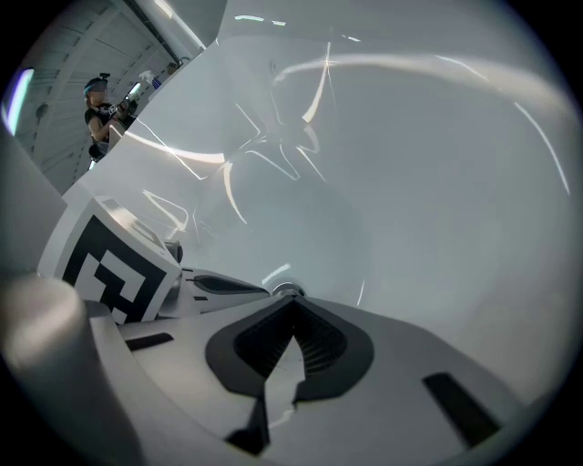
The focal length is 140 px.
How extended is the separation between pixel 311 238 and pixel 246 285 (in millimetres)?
120

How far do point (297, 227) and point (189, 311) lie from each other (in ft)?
0.642

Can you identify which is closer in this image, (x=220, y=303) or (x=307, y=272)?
(x=220, y=303)

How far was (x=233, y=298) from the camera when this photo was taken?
12.3 centimetres

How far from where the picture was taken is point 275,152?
0.362 meters

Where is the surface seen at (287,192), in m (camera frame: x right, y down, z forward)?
(-0.011, -0.081, 0.285)

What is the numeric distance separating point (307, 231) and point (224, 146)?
2.033ft

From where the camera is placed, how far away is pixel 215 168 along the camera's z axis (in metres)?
0.568

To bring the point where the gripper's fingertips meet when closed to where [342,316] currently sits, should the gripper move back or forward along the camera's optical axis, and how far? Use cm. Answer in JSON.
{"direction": "back", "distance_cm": 3.7}

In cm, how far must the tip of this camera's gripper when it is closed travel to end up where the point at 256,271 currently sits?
16.1

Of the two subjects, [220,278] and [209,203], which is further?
[209,203]

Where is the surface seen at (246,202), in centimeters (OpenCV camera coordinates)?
(-12.4, -7.6, 35.4)

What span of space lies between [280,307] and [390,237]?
146mm

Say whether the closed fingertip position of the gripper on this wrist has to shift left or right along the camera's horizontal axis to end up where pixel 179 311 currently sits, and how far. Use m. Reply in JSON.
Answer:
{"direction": "left", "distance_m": 0.080}

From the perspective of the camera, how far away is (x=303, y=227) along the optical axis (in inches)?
9.24

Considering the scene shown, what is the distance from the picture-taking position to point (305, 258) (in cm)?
21.6

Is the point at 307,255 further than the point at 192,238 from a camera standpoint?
No

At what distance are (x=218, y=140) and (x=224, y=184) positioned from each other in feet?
0.912

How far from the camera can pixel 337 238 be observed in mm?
191

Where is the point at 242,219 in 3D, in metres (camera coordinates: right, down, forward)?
(-0.126, -0.028, 0.333)

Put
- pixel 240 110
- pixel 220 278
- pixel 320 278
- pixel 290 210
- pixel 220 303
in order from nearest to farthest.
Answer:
pixel 220 303, pixel 220 278, pixel 320 278, pixel 290 210, pixel 240 110

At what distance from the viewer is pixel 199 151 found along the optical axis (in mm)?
537

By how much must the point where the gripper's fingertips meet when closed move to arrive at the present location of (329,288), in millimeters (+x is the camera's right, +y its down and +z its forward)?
(58, 28, 73)

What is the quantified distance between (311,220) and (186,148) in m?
0.724

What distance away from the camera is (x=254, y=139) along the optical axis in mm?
485

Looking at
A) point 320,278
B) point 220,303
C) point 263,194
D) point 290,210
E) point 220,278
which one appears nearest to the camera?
point 220,303

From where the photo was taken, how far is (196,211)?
0.463 meters
